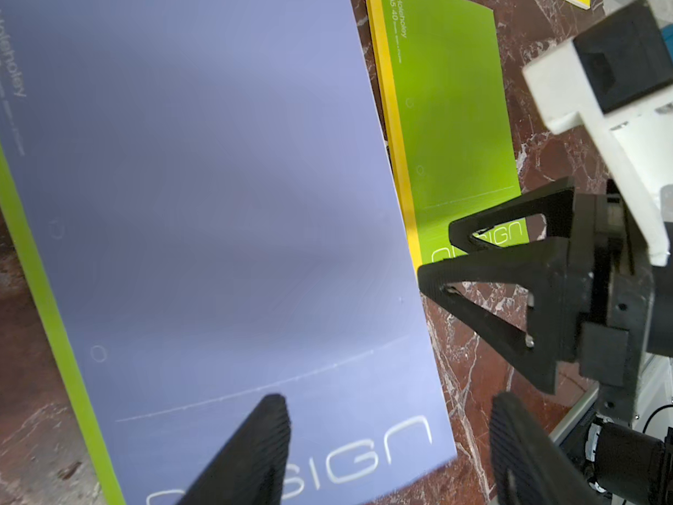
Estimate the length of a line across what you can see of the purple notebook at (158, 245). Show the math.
Real size ≈ 14.9 cm
Edges: (27, 277), (394, 188)
Size in the image = √((394 − 27)² + (277 − 188)²) = 378 px
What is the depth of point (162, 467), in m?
0.163
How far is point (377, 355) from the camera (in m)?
0.164
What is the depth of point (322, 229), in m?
0.141
